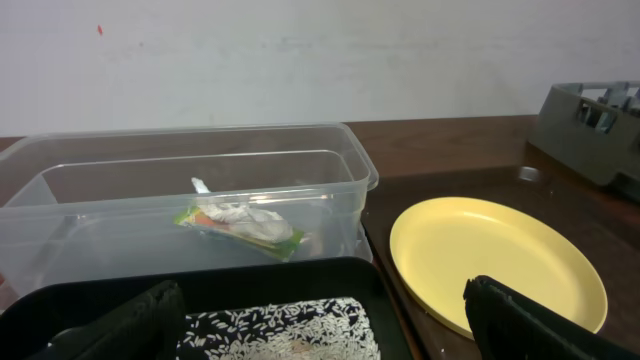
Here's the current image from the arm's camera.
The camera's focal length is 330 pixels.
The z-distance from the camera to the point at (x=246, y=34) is 0.52 m.
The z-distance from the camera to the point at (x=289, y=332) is 0.25 m.
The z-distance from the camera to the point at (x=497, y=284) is 0.08 m.
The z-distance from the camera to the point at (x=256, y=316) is 0.26 m.
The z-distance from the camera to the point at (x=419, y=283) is 0.30 m.
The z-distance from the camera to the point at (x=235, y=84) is 0.55 m.
